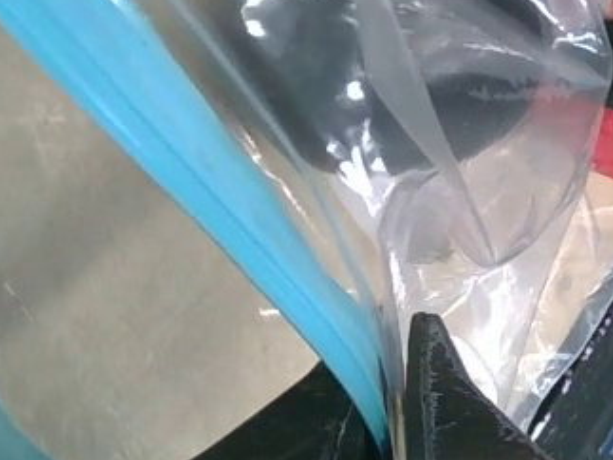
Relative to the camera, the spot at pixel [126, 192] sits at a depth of 17.5 centimeters.
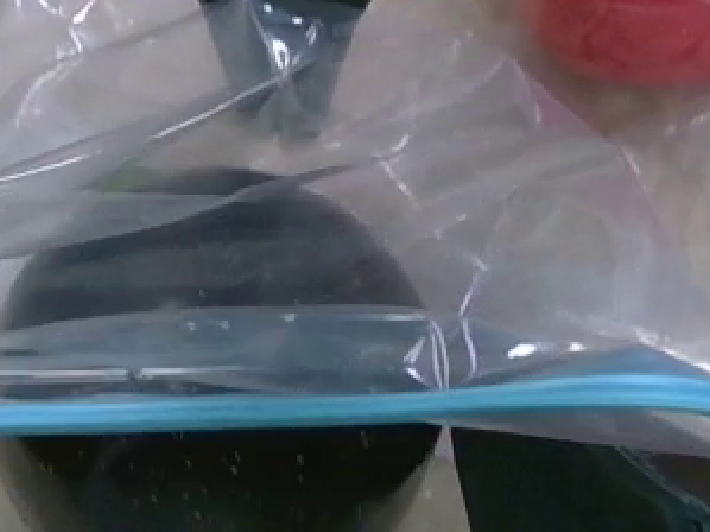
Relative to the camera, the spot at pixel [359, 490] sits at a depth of 13.6 centimeters.
